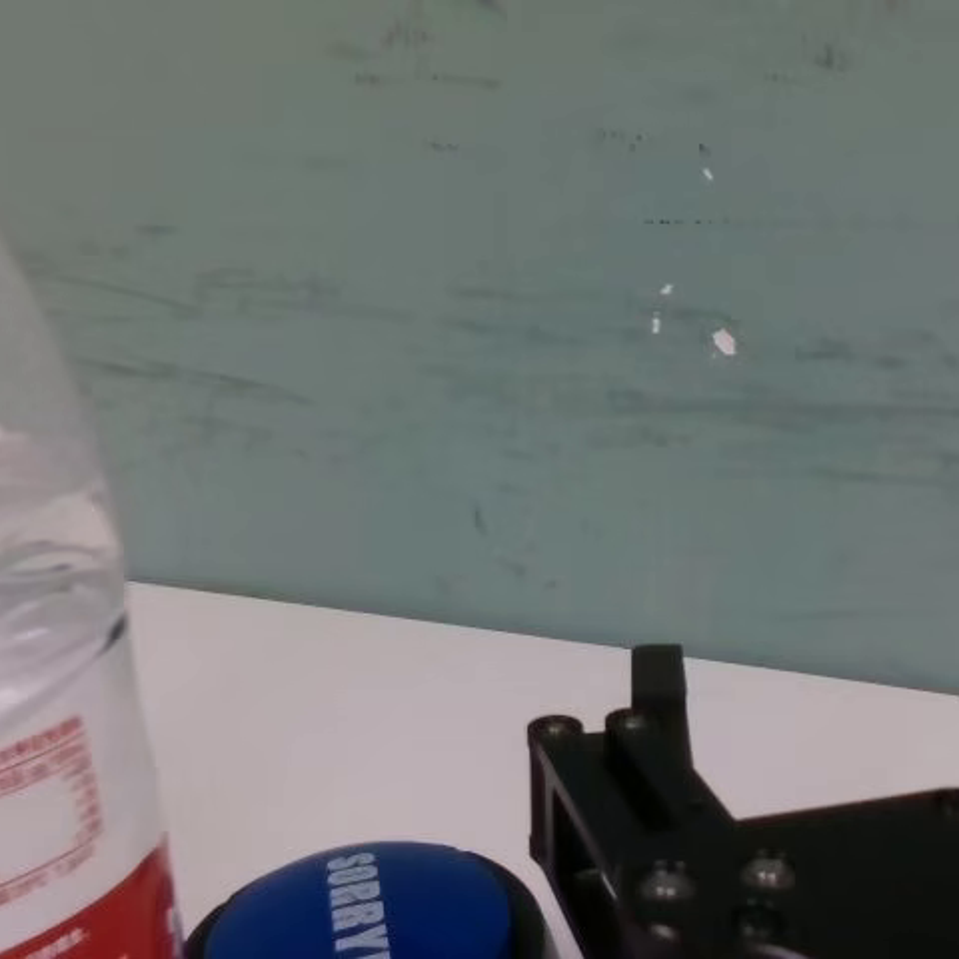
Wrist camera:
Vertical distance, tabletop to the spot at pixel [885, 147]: 189 millimetres
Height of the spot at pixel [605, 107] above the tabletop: 204 millimetres
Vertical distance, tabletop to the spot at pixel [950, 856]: 135 millimetres
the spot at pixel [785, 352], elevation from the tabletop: 121 millimetres
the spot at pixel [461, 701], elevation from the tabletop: 0 millimetres
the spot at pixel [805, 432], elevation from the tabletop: 92 millimetres
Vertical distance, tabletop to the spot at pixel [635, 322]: 130 millimetres
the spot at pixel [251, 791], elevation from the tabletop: 0 millimetres
